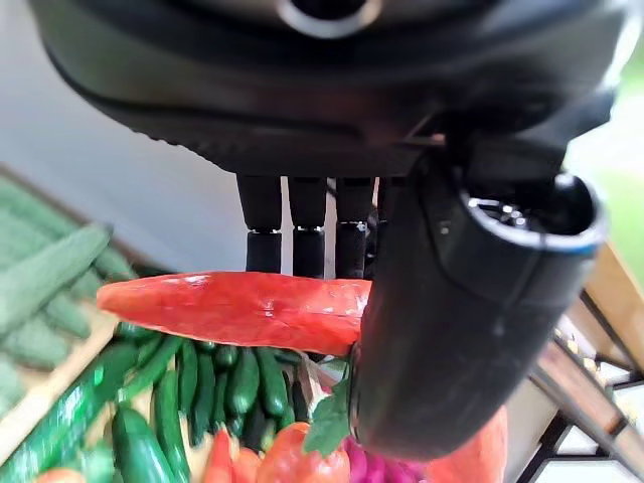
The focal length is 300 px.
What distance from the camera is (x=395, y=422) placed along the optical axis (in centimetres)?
7.2

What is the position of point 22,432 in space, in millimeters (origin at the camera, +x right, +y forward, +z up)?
(-266, 250, -150)

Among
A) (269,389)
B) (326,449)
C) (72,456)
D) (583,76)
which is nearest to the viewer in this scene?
(583,76)

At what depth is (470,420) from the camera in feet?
0.222

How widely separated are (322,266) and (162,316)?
0.081 meters

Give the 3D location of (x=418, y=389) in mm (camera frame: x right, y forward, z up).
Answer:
(16, 64, -29)

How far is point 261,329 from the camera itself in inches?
4.22

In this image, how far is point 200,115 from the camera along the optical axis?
0.052 meters

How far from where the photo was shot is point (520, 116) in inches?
1.88

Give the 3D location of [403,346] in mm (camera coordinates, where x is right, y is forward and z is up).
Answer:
(13, 62, -19)

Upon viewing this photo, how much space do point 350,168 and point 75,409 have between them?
385 mm

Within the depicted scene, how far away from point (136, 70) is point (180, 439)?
1.459 ft

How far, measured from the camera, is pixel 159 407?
0.390m

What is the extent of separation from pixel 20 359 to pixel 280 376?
0.347 metres

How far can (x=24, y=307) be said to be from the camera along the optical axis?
31.3 centimetres

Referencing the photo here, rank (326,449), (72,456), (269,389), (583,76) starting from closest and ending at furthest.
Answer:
(583,76), (326,449), (72,456), (269,389)

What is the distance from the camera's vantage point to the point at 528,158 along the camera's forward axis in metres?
0.051

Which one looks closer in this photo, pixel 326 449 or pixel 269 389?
pixel 326 449

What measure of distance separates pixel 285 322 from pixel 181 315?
3.5 cm

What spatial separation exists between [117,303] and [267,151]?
0.251ft

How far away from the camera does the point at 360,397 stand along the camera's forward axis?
8.3cm

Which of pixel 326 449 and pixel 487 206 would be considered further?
pixel 326 449

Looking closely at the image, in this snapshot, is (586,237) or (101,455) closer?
(586,237)
